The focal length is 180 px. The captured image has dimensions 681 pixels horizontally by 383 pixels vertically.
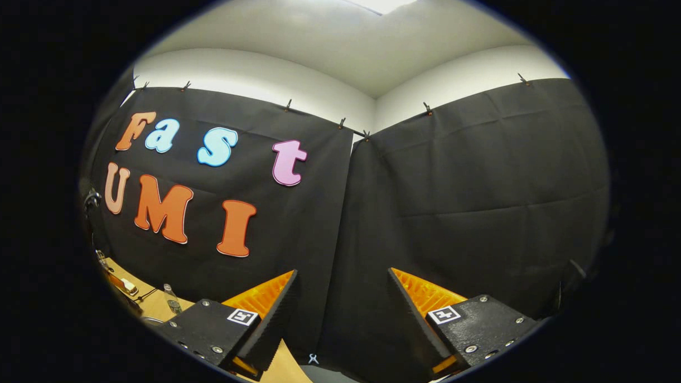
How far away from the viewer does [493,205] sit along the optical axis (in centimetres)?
37.5

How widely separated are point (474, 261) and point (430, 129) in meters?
0.64

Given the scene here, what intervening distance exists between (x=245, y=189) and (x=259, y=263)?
388mm

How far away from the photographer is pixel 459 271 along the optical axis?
393 mm

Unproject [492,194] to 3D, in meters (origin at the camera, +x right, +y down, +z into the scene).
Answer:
(0.460, 0.010, 0.386)

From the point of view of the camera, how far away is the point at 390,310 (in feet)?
1.69

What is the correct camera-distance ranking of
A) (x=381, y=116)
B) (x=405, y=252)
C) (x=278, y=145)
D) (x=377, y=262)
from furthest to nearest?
(x=381, y=116)
(x=278, y=145)
(x=377, y=262)
(x=405, y=252)

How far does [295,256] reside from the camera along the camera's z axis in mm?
773

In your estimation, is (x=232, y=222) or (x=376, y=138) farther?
(x=376, y=138)

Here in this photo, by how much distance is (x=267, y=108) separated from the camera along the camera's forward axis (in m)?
0.84

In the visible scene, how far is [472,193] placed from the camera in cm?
44.8

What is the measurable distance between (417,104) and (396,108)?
13.36 inches

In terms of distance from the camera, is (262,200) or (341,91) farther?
(341,91)

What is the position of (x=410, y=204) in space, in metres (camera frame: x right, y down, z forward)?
(0.275, 0.060, 0.656)

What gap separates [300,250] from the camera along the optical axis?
78.9 centimetres

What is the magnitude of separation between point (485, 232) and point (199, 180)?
3.549 ft

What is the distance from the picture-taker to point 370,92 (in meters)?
2.26
